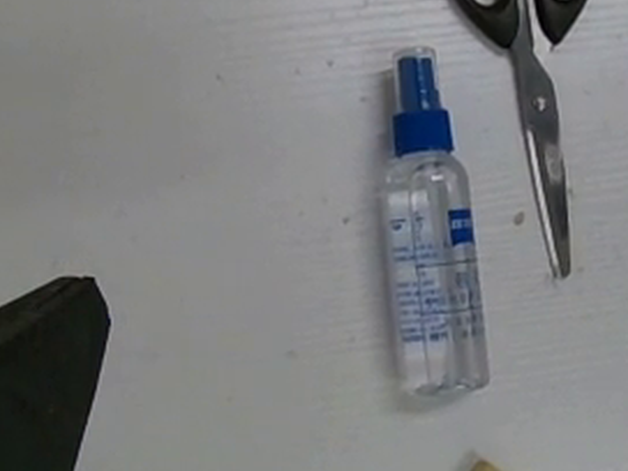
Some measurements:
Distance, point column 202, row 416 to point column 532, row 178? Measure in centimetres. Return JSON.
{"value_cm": 16.0}
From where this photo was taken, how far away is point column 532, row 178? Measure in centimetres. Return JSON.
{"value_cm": 36.3}
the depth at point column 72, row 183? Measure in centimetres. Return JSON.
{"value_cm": 35.0}
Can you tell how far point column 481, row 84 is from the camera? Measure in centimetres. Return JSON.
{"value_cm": 36.3}
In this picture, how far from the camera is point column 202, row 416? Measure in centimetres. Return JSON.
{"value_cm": 35.1}
